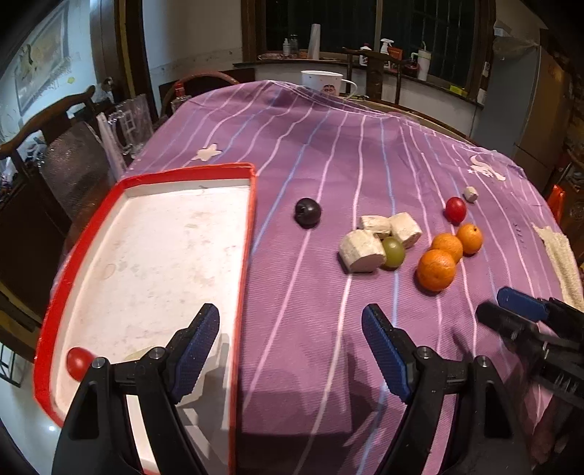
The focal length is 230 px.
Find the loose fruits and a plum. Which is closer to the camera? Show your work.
Loose fruits: pixel (437, 270), depth: about 15.5 cm
Plum: pixel (307, 212), depth: about 21.1 cm
Comparison: 15.5 < 21.1
Answer: loose fruits
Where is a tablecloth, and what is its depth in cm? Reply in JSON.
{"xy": [310, 291], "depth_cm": 17.3}
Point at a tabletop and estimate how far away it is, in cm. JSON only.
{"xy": [310, 152], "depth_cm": 31.1}
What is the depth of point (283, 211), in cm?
23.3
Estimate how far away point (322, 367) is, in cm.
13.6
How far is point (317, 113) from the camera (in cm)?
44.9
